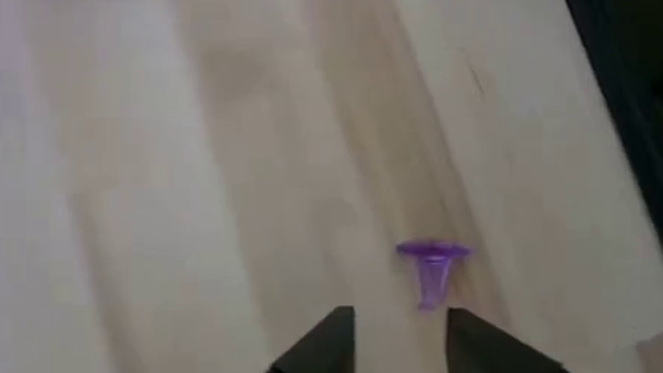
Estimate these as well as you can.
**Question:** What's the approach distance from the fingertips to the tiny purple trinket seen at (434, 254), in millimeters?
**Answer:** 51

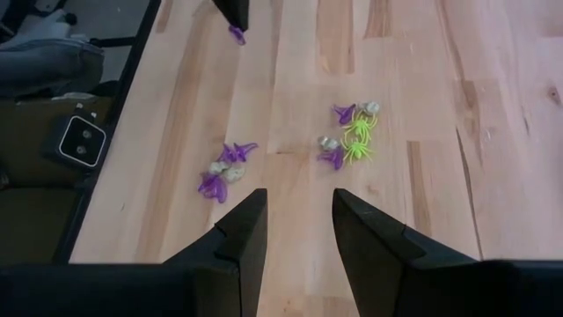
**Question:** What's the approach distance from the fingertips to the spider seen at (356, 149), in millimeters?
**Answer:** 152

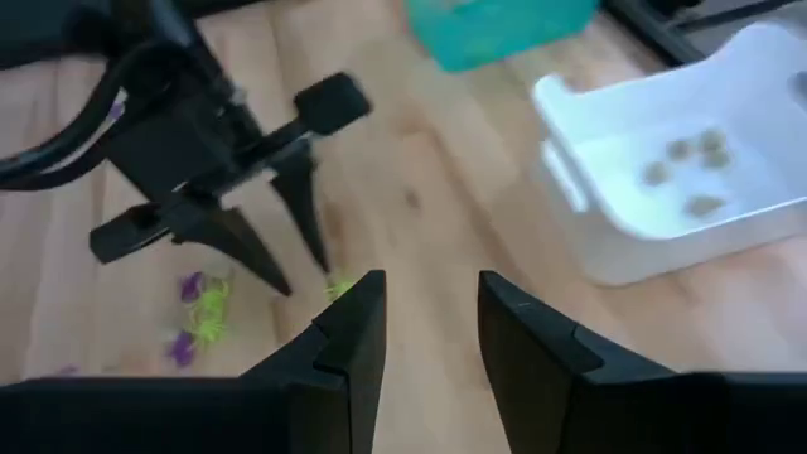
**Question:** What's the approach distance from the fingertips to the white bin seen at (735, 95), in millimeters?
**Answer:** 243

